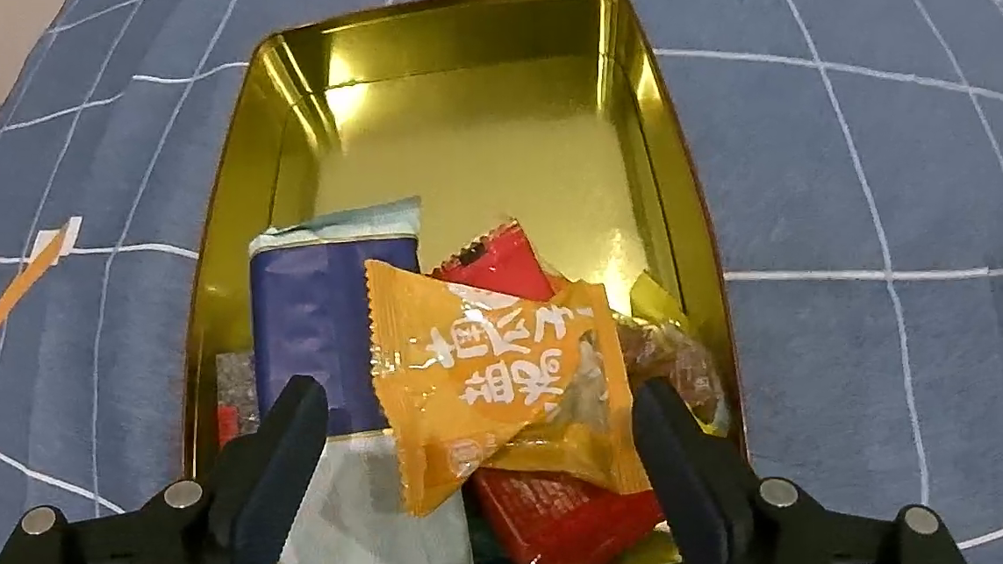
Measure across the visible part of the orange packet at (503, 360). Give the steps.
True size ≈ 6.5 cm
Endpoints: (377, 392), (616, 332)
Size in pixels = √((616 − 377)² + (392 − 332)²) = 246 px
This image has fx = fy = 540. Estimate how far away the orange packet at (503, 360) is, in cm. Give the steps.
Depth = focal length × true size ÷ size in pixels = 540 × 6.5 ÷ 246 = 14.3 cm
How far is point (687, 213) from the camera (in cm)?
18.4
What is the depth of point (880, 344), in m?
0.18
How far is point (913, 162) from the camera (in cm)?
21.4
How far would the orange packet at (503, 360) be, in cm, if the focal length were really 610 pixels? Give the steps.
Depth = focal length × true size ÷ size in pixels = 610 × 6.5 ÷ 246 = 16.1 cm
